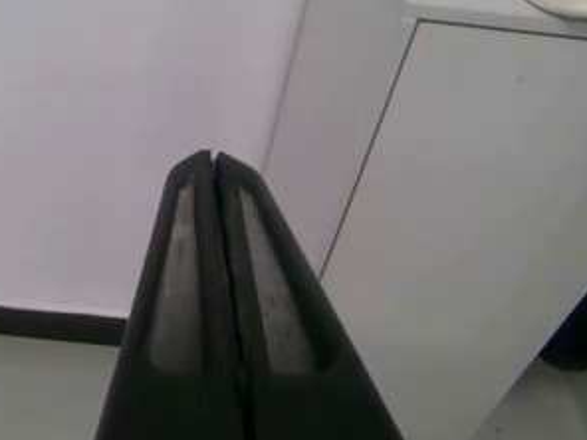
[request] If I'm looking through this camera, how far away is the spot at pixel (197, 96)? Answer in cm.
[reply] around 63.3 cm
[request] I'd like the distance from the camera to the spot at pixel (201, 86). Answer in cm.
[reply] around 62.6 cm
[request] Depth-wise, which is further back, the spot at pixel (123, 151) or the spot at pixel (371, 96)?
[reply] the spot at pixel (123, 151)
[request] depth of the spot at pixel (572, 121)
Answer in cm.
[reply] around 42.6 cm
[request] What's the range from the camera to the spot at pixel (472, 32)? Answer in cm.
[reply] around 37.0 cm
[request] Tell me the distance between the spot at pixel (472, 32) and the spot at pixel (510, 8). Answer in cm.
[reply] around 2.3 cm
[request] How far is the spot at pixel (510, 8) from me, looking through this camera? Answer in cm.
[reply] around 37.2 cm
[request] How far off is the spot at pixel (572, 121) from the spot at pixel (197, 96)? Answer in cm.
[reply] around 34.0 cm
